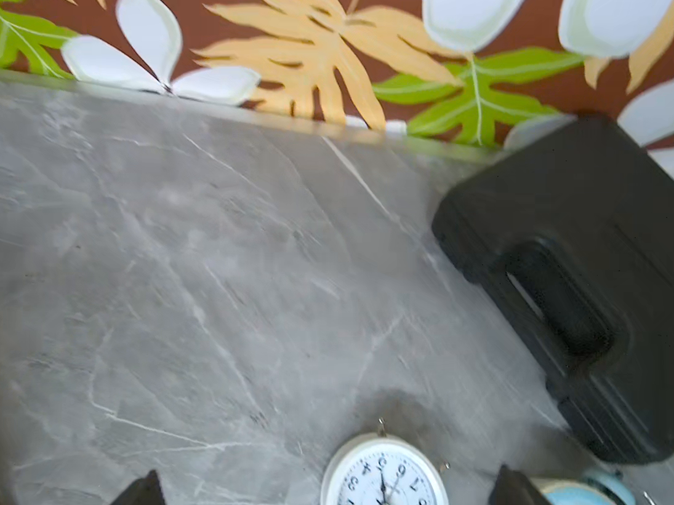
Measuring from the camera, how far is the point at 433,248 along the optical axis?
1.321ft

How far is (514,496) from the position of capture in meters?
0.081

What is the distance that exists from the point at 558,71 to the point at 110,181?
438mm

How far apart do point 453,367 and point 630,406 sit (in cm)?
12.0

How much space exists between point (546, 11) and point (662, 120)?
175 millimetres

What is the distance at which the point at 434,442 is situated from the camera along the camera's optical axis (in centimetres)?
32.9

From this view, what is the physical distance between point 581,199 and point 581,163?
35 millimetres

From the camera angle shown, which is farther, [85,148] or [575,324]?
[85,148]

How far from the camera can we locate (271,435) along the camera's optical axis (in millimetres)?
321

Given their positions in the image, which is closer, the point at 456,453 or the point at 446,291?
the point at 456,453

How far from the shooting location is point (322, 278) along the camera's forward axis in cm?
38.0

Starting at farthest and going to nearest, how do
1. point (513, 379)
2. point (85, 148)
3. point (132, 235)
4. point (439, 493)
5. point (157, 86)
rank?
point (157, 86)
point (85, 148)
point (132, 235)
point (513, 379)
point (439, 493)

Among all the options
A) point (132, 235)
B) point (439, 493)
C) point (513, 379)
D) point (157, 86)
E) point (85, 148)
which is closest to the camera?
point (439, 493)

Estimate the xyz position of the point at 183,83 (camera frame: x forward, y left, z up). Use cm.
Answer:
(47.1, 17.6, 18.0)

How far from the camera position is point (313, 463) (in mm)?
316

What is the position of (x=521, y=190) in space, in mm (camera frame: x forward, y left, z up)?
(356, -153, 48)

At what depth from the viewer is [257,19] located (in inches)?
15.37

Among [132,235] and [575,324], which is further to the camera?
[132,235]

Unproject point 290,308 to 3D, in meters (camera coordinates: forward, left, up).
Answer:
(0.366, 0.042, -0.047)

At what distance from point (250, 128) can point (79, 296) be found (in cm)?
23.0

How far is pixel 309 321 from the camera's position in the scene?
0.362 metres

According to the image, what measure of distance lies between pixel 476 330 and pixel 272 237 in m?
0.202

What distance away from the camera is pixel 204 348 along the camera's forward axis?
34.5cm
